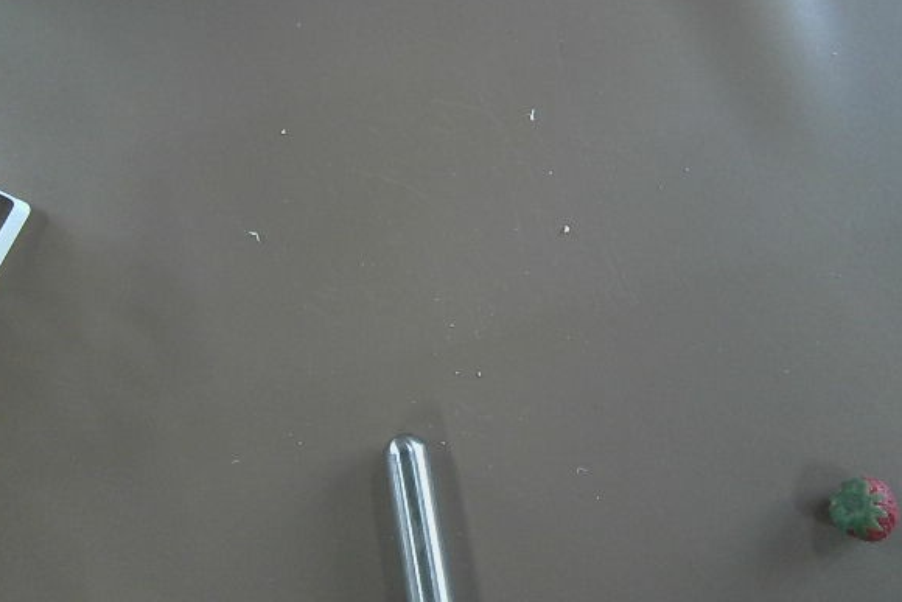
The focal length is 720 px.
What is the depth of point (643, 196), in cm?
42.3
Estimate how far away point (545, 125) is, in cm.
43.0
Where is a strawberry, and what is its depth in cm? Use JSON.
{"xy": [865, 512], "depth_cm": 36.8}
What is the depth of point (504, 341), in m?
0.406
